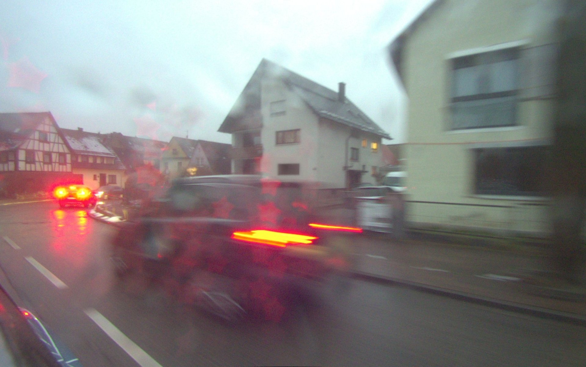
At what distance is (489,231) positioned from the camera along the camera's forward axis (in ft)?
28.0

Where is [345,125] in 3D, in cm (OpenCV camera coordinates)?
(513, -501, 2759)

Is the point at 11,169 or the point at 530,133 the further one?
the point at 11,169

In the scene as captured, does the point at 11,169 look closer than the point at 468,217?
No

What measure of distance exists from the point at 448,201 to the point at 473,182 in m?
0.85

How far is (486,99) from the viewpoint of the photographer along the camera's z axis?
8647 mm

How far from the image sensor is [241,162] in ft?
108

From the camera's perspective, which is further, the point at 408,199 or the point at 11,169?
the point at 11,169

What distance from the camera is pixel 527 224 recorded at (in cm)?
809

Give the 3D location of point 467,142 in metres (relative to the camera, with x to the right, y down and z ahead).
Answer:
(5.21, -1.14, 8.85)

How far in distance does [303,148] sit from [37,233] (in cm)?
1965

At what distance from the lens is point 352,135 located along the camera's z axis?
31.4 meters

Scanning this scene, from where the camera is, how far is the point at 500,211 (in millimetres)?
8403

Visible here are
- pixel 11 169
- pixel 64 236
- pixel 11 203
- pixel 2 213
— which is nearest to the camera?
pixel 64 236

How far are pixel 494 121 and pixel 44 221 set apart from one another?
17.7m

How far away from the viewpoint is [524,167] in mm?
8139

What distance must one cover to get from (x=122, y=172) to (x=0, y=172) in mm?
19334

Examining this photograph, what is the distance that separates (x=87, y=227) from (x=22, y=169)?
26.4 metres

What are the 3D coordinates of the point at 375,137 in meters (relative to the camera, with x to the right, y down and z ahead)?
(10.08, -5.08, 35.22)

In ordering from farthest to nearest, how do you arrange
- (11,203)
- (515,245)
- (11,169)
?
1. (11,169)
2. (11,203)
3. (515,245)

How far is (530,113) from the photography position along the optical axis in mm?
8038

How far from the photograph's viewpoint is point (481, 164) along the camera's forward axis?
28.5 feet

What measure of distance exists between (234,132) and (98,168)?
2542 centimetres
